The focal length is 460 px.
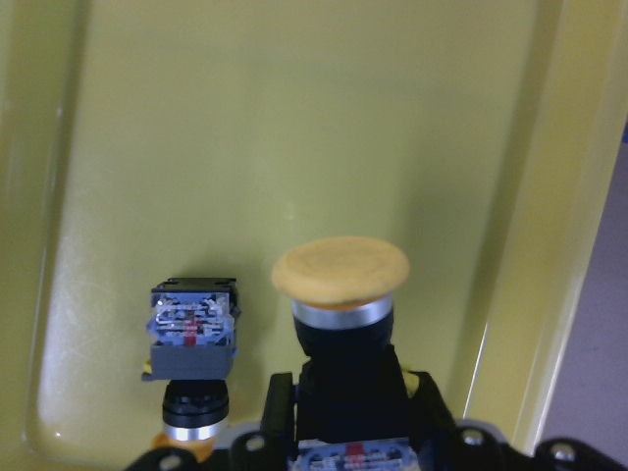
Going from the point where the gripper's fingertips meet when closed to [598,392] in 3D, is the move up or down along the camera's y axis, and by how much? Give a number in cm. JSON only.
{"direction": "down", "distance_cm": 2.6}

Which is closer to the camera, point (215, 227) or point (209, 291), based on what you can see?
point (209, 291)

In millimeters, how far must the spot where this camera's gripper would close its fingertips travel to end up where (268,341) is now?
75

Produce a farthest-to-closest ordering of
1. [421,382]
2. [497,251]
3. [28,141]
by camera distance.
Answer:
[497,251] → [28,141] → [421,382]

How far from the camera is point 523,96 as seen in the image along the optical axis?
214 millimetres

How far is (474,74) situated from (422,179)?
5.4cm

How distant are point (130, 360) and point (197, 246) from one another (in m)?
0.066

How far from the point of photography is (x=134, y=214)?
0.696ft

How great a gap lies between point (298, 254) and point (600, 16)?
175 millimetres

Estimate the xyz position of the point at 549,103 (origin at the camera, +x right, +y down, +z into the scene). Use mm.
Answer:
(110, -62, 213)

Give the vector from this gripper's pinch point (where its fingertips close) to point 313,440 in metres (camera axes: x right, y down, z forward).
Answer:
(-0.012, 0.002, -0.027)

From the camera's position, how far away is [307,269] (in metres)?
0.147

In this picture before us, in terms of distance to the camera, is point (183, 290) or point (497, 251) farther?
point (497, 251)

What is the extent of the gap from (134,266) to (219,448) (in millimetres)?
128

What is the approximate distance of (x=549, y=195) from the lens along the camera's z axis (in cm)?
21.3

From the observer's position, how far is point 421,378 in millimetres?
150

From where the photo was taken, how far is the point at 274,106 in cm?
20.9

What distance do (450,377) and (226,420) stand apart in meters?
0.113

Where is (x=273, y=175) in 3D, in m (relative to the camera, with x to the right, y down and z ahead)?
(-0.020, -0.028, 0.214)

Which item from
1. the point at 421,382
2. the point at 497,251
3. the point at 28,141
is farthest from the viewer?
the point at 497,251

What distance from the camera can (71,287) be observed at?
0.215 m

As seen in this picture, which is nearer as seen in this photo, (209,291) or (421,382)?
(421,382)

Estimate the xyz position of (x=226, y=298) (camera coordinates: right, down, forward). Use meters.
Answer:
(-0.038, 0.027, 0.193)

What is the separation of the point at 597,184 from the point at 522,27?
3.14 inches

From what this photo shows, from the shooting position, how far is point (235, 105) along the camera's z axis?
0.683 ft

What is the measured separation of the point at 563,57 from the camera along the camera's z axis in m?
0.210

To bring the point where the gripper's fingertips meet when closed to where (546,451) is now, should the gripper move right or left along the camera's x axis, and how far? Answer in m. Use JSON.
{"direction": "right", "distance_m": 0.042}
